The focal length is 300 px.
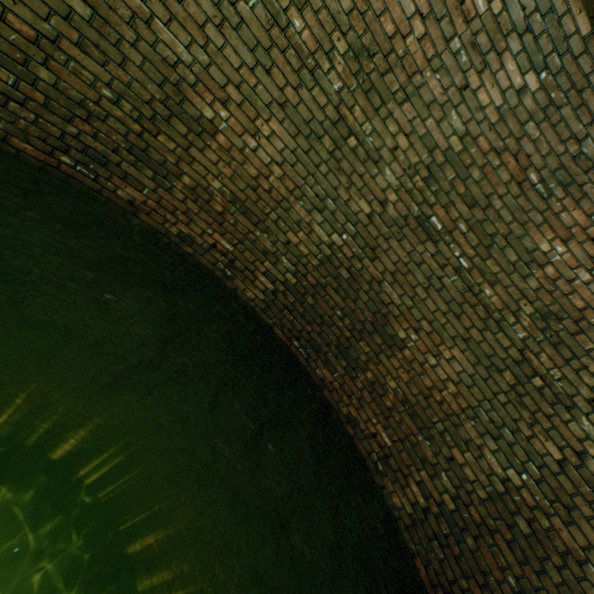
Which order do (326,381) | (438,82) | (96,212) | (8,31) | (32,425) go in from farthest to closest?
1. (32,425)
2. (326,381)
3. (96,212)
4. (438,82)
5. (8,31)

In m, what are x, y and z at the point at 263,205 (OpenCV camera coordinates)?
(-0.37, -1.00, 3.26)

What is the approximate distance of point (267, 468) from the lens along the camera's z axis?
14.6 ft

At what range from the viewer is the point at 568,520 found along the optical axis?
274 cm

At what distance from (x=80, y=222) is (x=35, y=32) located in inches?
61.6

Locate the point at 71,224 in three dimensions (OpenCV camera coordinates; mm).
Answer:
(-2355, -762, 3107)

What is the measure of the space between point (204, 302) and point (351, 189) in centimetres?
229

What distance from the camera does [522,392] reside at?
122 inches

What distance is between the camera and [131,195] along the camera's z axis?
3029 millimetres

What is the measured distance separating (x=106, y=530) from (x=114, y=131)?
23.1ft

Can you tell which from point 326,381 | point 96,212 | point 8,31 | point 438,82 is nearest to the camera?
point 8,31

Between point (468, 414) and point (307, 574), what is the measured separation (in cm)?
304

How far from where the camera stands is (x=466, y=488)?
3.23 m

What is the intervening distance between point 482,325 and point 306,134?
107 inches

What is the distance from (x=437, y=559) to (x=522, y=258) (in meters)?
3.33

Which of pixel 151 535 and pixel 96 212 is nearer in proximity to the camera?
pixel 96 212

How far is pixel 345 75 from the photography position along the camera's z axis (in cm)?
263

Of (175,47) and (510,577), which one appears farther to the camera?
(510,577)

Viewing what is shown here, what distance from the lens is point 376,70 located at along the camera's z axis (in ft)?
8.61

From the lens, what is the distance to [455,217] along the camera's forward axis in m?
3.12

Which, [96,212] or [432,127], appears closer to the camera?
[432,127]

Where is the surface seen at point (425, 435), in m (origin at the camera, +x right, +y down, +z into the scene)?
(1.51, 1.64, 3.50)

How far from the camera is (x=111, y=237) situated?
3293 mm
